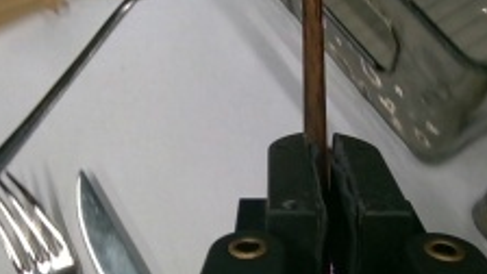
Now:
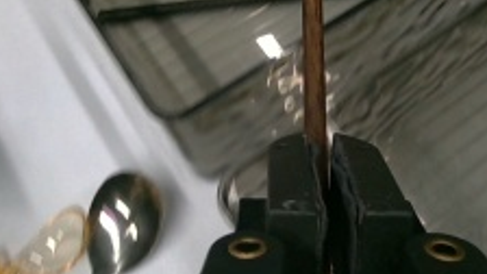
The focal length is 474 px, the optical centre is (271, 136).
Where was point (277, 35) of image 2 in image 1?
out of view
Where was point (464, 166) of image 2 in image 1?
out of view
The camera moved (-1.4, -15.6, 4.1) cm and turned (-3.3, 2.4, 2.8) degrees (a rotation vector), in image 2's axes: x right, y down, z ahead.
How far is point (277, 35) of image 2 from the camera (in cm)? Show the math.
Same point in image 1: out of view, so can't triangulate
Depth by eye ≈ 26.1 cm
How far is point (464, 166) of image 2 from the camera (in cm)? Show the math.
Same point in image 1: out of view, so can't triangulate
Depth by eye ≈ 22.6 cm
